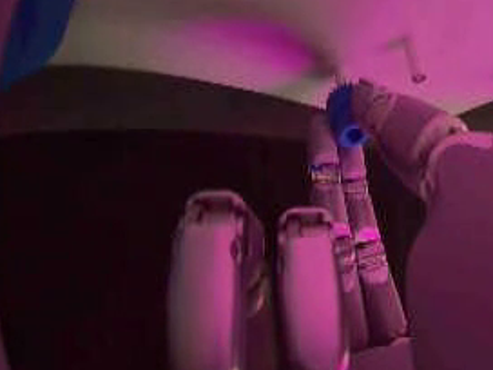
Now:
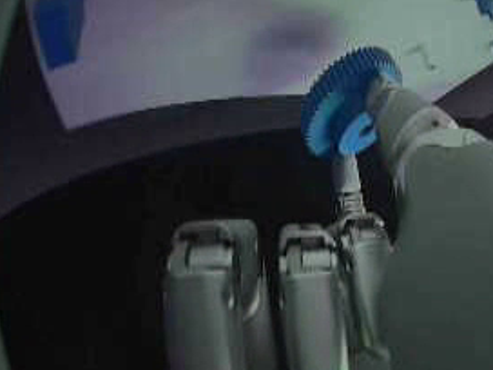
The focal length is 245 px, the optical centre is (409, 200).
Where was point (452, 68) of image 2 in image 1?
[444, 92]
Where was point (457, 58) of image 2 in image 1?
[455, 80]
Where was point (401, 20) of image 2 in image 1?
out of view
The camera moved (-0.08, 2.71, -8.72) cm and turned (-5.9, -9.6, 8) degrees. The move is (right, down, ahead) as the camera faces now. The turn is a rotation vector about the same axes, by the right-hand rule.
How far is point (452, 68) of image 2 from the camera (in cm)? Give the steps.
Same point in image 1: (444, 92)
Lens distortion: too large to triangulate
Depth ≈ 26.3 cm
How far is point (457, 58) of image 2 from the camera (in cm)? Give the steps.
Same point in image 1: (455, 80)
Lens distortion: too large to triangulate
Depth ≈ 24.7 cm
